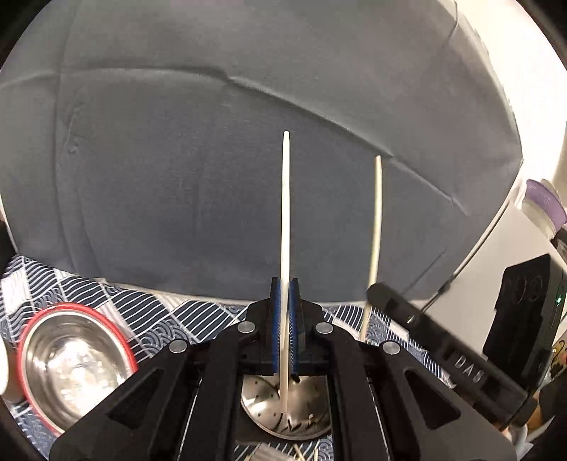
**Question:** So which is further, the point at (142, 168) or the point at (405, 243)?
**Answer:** The point at (405, 243) is deeper.

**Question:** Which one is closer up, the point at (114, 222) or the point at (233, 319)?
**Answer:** The point at (114, 222) is nearer.

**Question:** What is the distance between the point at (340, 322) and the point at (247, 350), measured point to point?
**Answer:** roughly 16 inches

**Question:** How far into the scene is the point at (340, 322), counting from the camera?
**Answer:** About 17 inches.

